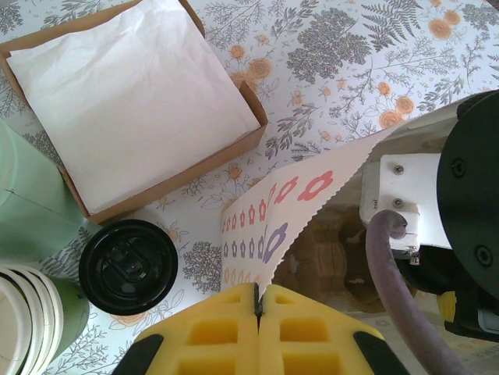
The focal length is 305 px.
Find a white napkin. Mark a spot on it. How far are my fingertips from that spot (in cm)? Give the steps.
Where the fingertips would meet: at (257, 299), depth ~ 9.4 cm
White napkin: at (132, 93), depth ~ 33.1 cm
Forward = object depth - fingertip depth = 33.1 - 9.4 = 23.7 cm
Right of the fingertips ~ -13.2 cm
Down from the fingertips ~ -13.7 cm
Distance = sqrt(forward**2 + right**2 + down**2) = sqrt(23.7**2 + (-13.2)**2 + (-13.7)**2) = 30.4 cm
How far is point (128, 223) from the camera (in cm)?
30.0
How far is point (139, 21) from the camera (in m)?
0.348
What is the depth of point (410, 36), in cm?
48.7
